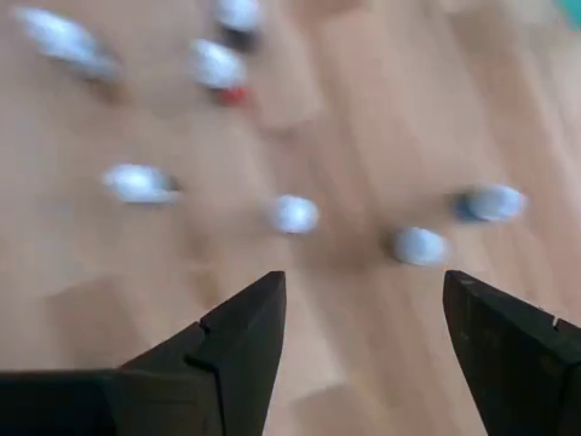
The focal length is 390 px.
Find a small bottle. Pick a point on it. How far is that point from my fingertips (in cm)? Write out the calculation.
Where the fingertips would meet: pixel (366, 286), depth ≈ 10.9 cm
Small bottle: pixel (138, 183), depth ≈ 17.0 cm
Forward = object depth - fingertip depth = 17.0 - 10.9 = 6.1 cm
Right of the fingertips ≈ -9.3 cm
Down from the fingertips ≈ -3.4 cm
Distance = sqrt(forward^2 + right^2 + down^2) = sqrt(6.1^2 + (-9.3)^2 + (-3.4)^2) = 11.6 cm
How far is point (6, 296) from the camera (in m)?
0.197
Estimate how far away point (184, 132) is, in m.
0.210
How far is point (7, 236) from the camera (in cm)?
19.9
